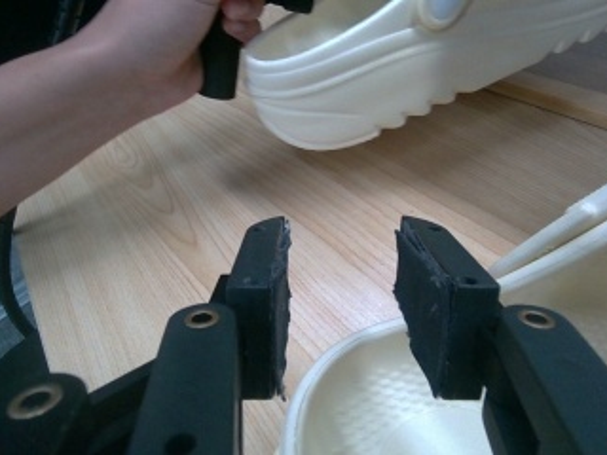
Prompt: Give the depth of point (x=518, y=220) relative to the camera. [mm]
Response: 215mm

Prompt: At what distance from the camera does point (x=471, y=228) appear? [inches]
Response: 8.6in

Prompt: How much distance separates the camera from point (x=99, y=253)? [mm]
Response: 271mm

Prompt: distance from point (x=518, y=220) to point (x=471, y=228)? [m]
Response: 0.025m

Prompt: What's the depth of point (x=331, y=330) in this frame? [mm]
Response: 197mm

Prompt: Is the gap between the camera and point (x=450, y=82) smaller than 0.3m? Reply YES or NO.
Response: YES

